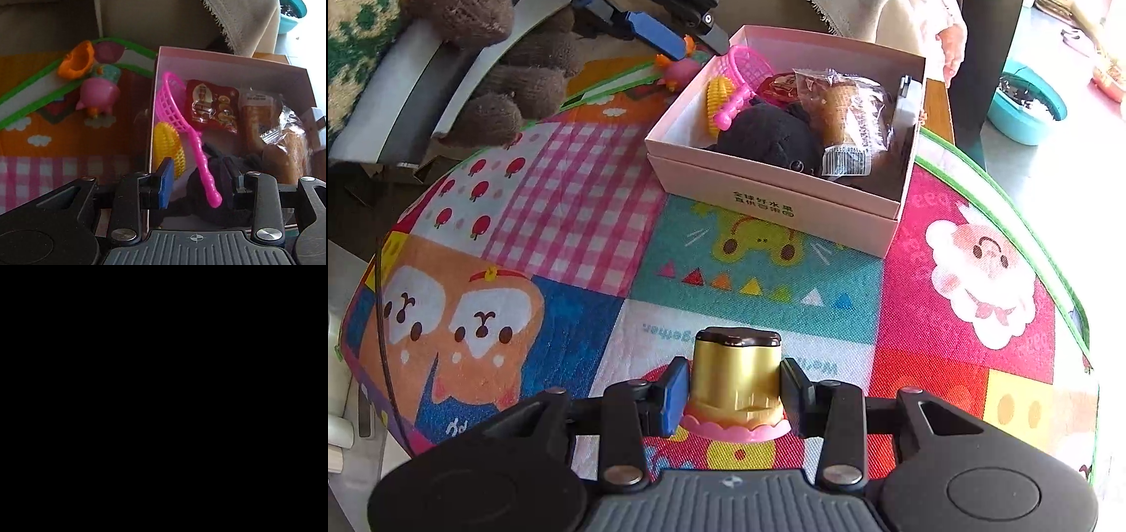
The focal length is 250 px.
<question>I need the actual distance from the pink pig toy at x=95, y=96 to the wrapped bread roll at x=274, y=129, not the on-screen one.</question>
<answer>20.0 cm</answer>
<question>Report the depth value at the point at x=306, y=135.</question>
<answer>24.6 cm</answer>
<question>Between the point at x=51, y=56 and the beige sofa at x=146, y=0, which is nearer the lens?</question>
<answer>the beige sofa at x=146, y=0</answer>
